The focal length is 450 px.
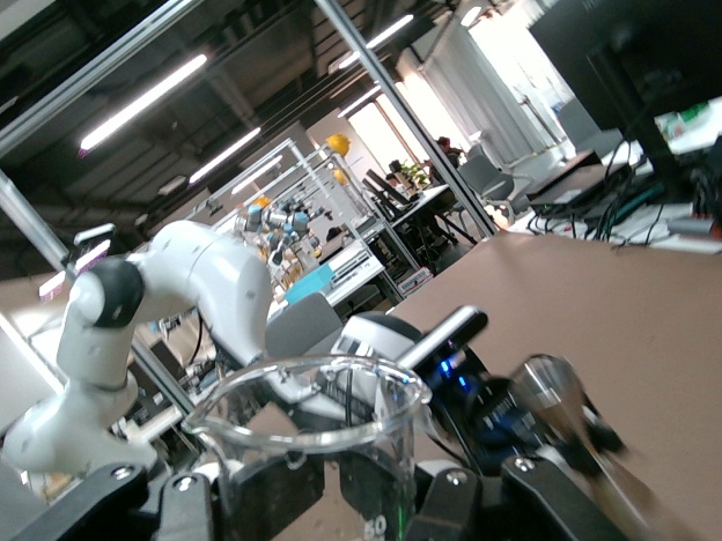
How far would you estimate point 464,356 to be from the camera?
0.358 m

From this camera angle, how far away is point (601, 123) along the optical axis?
105.7cm

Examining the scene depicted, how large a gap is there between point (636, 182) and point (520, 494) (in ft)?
3.459

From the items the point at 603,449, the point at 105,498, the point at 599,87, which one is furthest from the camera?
the point at 599,87

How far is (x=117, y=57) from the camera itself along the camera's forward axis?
1.328 metres

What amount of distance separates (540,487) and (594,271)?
81.6cm

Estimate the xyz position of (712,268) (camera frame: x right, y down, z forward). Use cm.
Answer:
(47.5, -0.2, 59.6)

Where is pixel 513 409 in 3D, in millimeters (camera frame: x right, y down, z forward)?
(105, 96, 306)

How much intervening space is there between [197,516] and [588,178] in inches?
50.42

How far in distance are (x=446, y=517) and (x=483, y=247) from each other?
1.385m

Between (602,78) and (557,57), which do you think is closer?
(602,78)

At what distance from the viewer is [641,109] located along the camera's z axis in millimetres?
823

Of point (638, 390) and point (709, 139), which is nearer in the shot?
point (638, 390)

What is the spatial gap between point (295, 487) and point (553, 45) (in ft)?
3.806

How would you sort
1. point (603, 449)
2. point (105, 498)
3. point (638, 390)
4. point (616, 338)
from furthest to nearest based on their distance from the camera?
point (616, 338), point (638, 390), point (603, 449), point (105, 498)

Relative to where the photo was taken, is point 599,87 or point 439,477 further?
point 599,87

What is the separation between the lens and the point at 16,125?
1.327 meters

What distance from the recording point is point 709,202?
25.36 inches

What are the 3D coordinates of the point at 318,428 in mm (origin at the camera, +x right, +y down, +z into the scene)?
(-12, 46, 130)

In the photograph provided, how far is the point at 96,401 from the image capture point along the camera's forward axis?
0.740 m

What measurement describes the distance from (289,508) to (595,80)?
43.96 inches

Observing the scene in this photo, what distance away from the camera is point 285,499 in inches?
4.05

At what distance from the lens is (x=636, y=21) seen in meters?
0.776
